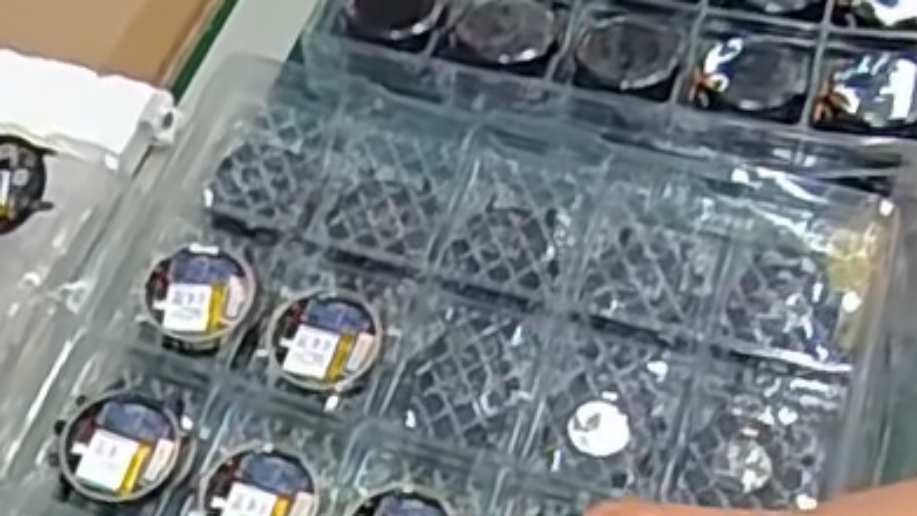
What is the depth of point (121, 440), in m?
0.498
